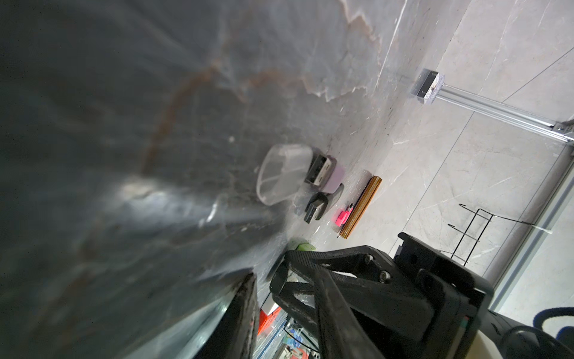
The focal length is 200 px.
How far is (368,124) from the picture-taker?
6.02 inches

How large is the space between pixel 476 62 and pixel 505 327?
74.6 cm

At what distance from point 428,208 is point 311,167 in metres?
0.847

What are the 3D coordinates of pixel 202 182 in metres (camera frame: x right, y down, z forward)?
(-0.017, 0.002, 0.040)

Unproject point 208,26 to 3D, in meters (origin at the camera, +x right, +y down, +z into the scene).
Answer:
(-0.010, -0.018, 0.027)

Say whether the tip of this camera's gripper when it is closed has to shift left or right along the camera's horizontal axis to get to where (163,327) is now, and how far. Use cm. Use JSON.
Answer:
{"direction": "left", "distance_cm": 3.3}

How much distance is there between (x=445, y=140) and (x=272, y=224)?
913mm

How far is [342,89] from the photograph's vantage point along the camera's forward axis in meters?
0.076

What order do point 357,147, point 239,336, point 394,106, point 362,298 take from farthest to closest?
point 394,106 → point 357,147 → point 362,298 → point 239,336

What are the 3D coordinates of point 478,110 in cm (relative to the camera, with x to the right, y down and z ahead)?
(69.2, -20.4, 72.1)

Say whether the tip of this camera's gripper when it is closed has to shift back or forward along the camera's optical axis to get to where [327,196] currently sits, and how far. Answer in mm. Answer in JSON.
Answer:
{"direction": "forward", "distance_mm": 31}

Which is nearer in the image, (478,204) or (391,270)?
(391,270)

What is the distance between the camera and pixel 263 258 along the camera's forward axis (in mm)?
98

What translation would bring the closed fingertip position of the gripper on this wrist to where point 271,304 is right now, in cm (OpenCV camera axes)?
(-1.1, 4.4, 5.7)

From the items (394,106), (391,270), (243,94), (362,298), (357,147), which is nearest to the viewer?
(243,94)

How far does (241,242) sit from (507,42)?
2.572ft

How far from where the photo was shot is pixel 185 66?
0.027 metres

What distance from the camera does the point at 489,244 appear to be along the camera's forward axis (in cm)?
66.2

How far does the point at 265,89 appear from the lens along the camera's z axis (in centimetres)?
4.2

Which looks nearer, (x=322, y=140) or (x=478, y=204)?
(x=322, y=140)

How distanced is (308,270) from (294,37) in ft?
0.374

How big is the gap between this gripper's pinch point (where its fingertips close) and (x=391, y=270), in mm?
80

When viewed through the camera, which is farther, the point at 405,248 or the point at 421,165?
the point at 421,165

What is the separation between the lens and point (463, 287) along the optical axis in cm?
11.0

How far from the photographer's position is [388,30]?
0.087 meters

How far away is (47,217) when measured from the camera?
23mm

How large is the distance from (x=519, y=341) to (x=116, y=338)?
21.3 cm
